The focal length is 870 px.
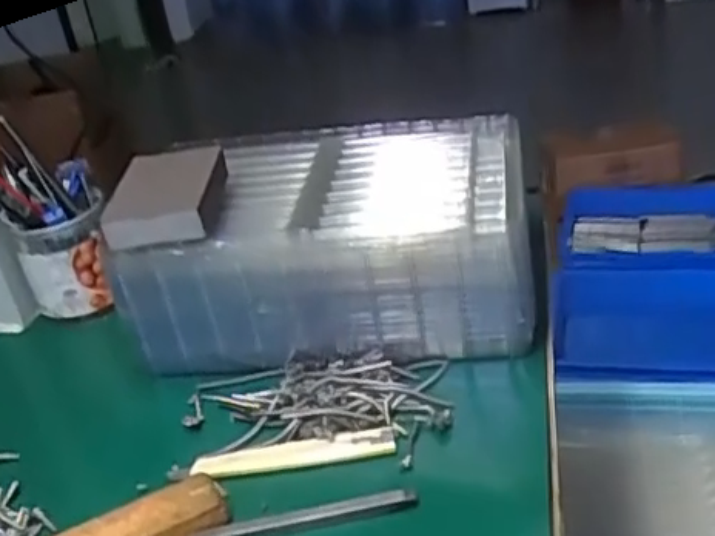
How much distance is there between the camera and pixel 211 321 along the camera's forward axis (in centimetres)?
57.3

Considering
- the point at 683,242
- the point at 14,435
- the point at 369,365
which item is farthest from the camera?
the point at 683,242

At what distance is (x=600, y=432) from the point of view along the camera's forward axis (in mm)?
903

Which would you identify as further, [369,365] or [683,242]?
[683,242]

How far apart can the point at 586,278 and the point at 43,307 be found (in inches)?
45.16

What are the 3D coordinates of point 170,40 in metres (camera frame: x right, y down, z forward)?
(-0.585, -0.711, 2.686)

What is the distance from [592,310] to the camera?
1588mm

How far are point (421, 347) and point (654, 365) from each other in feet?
3.129

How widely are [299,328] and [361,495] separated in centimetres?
12.9

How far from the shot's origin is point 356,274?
546 mm

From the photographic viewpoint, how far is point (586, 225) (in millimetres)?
1779

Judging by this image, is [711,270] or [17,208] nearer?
[17,208]

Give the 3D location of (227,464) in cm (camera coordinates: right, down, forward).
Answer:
(-7.7, 11.6, 50.9)

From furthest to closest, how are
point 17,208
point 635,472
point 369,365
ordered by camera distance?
point 635,472, point 17,208, point 369,365

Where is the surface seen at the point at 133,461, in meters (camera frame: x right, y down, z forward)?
(-0.210, 0.182, 0.805)

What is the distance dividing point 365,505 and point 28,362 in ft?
1.211

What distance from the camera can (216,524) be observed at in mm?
473

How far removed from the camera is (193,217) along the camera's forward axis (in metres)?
0.546

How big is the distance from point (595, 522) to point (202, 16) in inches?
83.45

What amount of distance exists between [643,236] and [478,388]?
1385 millimetres

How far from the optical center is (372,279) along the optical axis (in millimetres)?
549

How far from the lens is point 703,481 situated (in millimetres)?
810

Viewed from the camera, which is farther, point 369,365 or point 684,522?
point 684,522
